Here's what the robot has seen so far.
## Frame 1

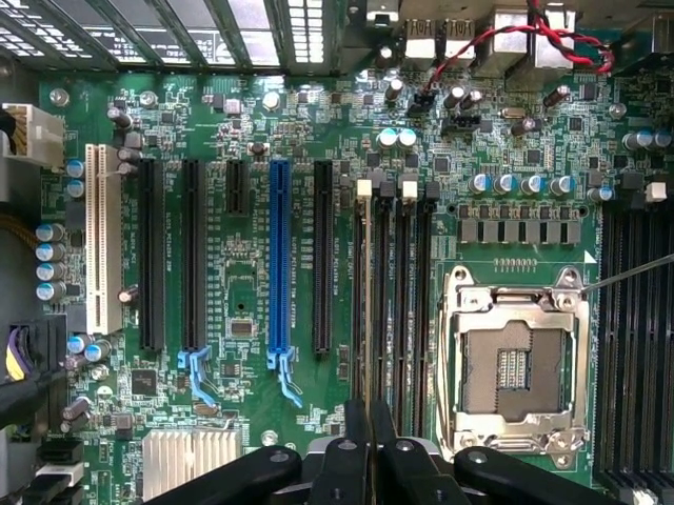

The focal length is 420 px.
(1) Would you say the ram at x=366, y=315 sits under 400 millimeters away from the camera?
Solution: Yes
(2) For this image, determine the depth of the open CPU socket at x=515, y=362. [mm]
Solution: 209 millimeters
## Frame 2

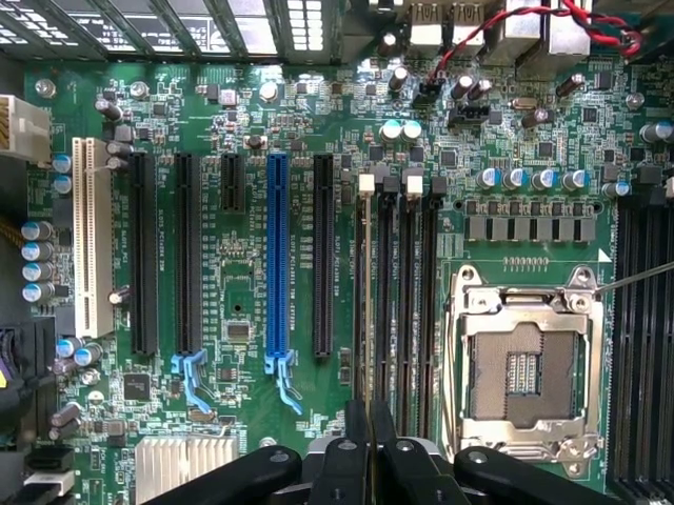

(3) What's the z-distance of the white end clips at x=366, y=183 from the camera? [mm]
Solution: 176 millimeters
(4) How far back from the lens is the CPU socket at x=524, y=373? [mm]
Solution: 198 millimeters
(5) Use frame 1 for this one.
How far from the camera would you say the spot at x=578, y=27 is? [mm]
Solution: 189 millimeters
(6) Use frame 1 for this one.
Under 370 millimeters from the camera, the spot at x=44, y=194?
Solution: Yes
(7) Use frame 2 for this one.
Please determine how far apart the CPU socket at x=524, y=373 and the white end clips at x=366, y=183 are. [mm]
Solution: 119 millimeters
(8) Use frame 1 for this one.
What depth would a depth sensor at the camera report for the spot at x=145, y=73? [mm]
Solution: 199 millimeters
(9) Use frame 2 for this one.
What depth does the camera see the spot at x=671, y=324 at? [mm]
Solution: 199 millimeters
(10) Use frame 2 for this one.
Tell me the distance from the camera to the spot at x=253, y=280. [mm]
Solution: 196 millimeters
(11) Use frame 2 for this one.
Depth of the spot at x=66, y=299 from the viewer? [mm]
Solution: 192 millimeters
